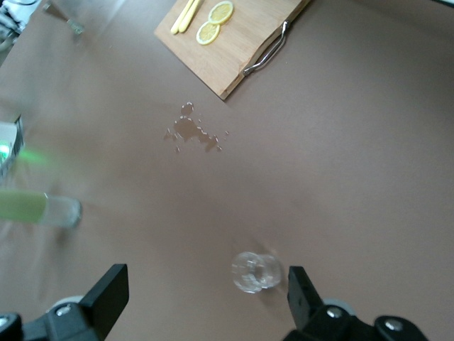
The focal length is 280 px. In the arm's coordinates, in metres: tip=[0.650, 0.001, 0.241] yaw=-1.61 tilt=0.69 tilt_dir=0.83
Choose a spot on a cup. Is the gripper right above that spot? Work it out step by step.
Cup: at (256, 273)
Spot straight below the gripper: (319, 263)
Gap right in the picture: about -0.092 m
Gap up in the picture: about -0.013 m
Picture right, in the arm's axes = (cos(yaw), sin(yaw)) = (cos(-1.61), sin(-1.61)) = (-0.039, -0.999)
Picture up, in the arm's axes = (-sin(yaw), cos(yaw)) = (0.999, -0.039)
Move = gap right * picture right + gap up * picture up = -0.092 * (-0.039, -0.999) + (-0.013) * (0.999, -0.039) = (-0.009, 0.092) m
Target = tip + move = (0.650, 0.001) + (-0.009, 0.092) = (0.641, 0.093) m
Length of the move = sqrt((-0.009)^2 + 0.092^2) = 0.092 m
Lined up (within 0.02 m)? 0.092 >= 0.02, so no
